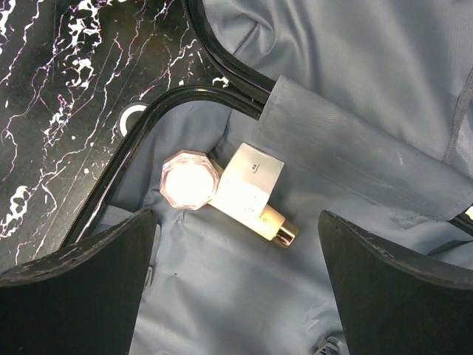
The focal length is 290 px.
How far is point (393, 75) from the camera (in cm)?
24.9
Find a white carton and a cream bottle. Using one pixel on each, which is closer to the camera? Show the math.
White carton: pixel (251, 181), depth ≈ 31.3 cm
Cream bottle: pixel (273, 224), depth ≈ 34.6 cm
Depths: 31.3 < 34.6
Answer: white carton
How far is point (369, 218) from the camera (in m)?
0.341
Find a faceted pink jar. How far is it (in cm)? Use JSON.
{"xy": [191, 179], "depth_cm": 32.3}
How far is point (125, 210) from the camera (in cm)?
29.9
